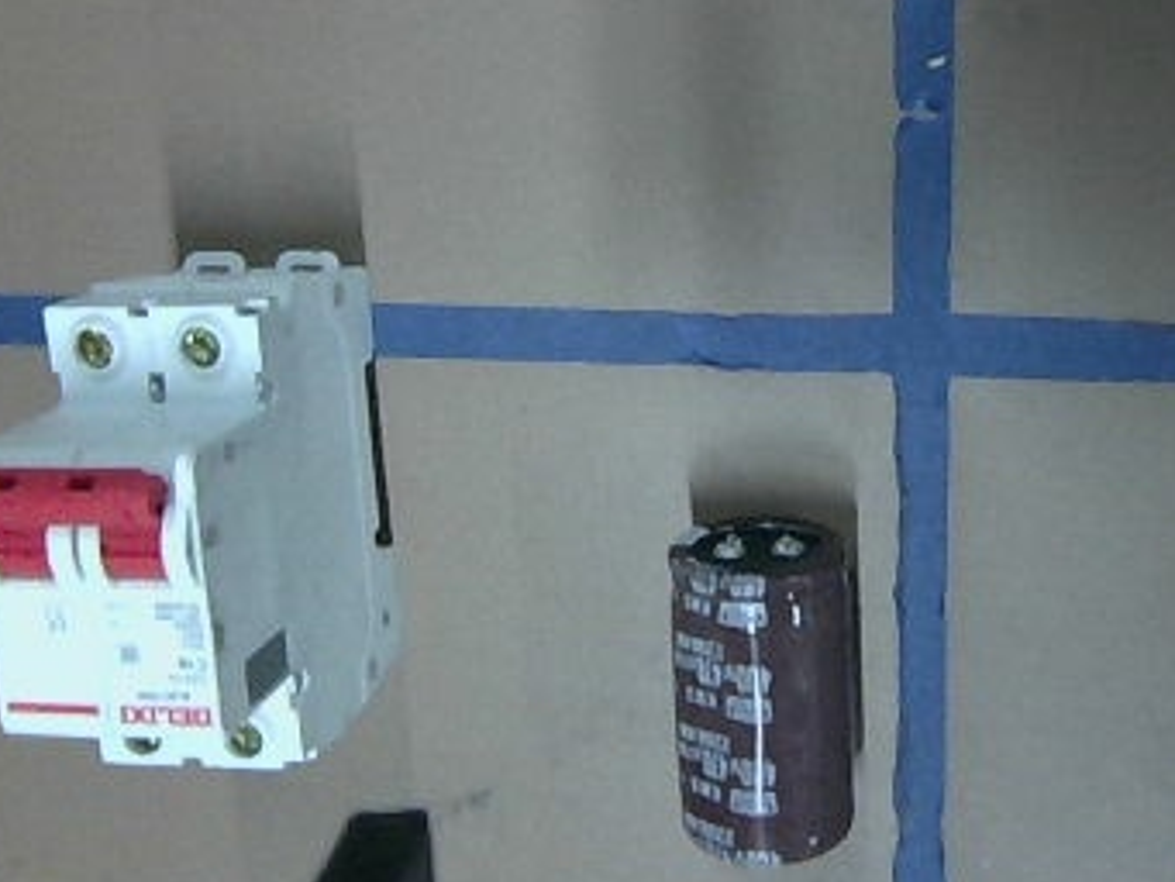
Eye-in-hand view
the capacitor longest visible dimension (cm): 5.7
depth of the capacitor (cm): 25.9
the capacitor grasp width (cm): 3.0
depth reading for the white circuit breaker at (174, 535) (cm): 22.6
